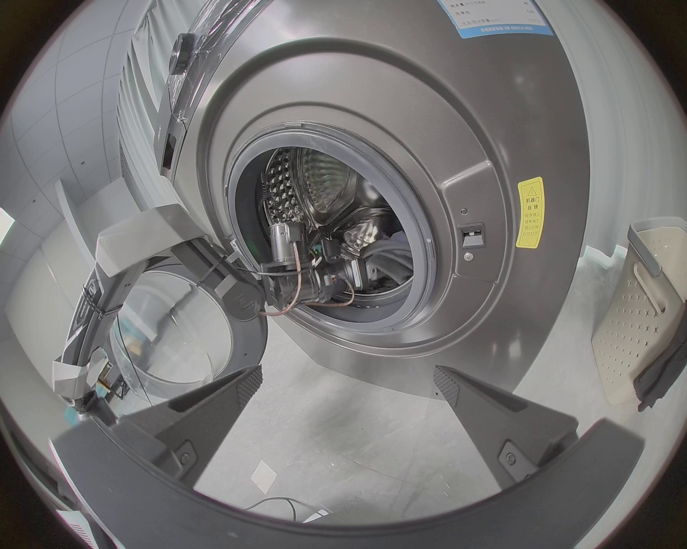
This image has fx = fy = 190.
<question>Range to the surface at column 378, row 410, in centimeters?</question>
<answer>44.2cm</answer>
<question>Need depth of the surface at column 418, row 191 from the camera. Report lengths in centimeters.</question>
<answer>13.5cm</answer>
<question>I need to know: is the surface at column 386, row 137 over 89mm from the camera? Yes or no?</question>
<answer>yes</answer>
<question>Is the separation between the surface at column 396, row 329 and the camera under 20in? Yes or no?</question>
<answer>yes</answer>
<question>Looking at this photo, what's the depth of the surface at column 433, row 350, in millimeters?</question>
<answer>255mm</answer>
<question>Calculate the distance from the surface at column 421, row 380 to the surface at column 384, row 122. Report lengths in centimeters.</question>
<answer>43.7cm</answer>
